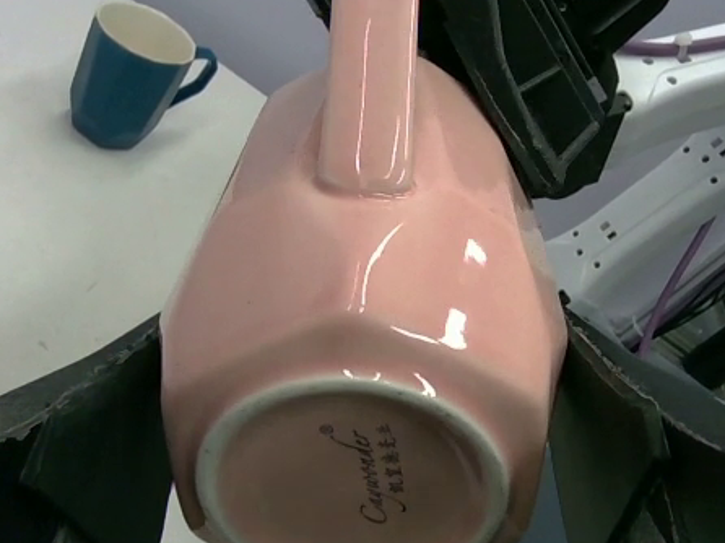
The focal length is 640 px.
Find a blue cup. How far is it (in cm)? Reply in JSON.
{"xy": [138, 56], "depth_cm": 49.5}
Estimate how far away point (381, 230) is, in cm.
9.4
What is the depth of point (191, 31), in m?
0.824
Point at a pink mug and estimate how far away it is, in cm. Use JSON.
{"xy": [366, 332], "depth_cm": 8.3}
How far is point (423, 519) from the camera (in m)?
0.098
